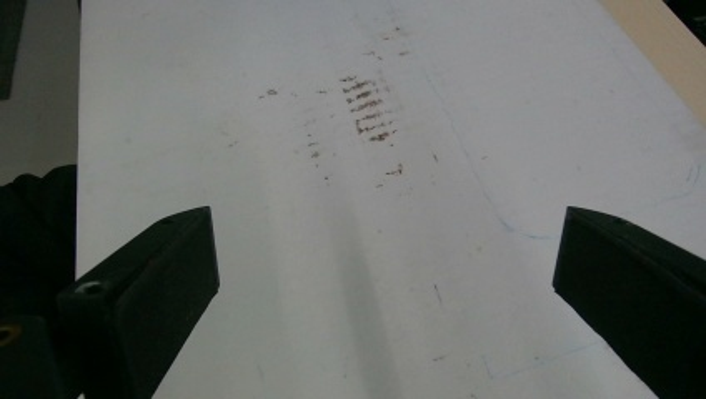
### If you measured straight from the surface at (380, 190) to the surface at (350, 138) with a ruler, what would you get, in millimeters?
52

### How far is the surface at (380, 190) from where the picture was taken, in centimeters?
27.6

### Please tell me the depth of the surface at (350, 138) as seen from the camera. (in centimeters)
29.5

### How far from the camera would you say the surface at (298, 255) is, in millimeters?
256

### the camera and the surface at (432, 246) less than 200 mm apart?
No

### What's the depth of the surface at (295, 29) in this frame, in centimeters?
34.6

